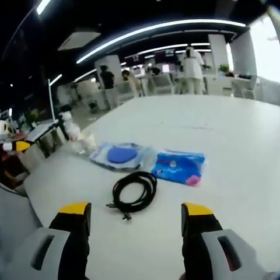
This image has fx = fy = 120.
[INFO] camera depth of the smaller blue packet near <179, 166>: 0.303m
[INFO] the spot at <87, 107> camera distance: 4.013m
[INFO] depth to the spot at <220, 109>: 0.580m
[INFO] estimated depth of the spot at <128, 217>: 0.207m
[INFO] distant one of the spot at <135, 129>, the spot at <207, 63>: The spot at <207, 63>
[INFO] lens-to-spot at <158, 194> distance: 0.254m
